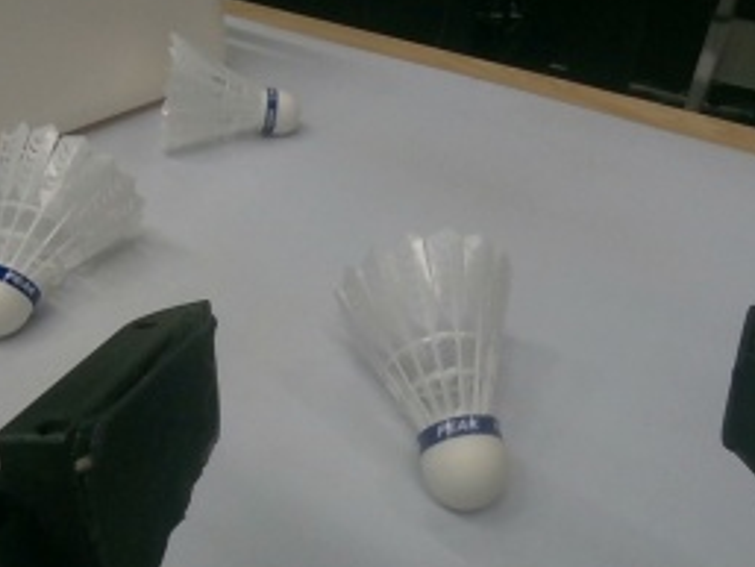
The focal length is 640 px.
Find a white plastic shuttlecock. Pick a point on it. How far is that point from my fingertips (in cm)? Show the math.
Where the fingertips would meet: at (457, 341), depth ≈ 11.2 cm
White plastic shuttlecock: at (424, 298), depth ≈ 20.1 cm
Ahead = object depth - fingertip depth = 20.1 - 11.2 = 8.9 cm
Right of the fingertips ≈ -0.3 cm
Down from the fingertips ≈ -0.9 cm
Total distance = sqrt(ahead^2 + right^2 + down^2) = sqrt(8.9^2 + (-0.3)^2 + (-0.9)^2) = 9.0 cm
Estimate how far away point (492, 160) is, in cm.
37.9
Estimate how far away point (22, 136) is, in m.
0.25
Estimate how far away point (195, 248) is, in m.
0.30
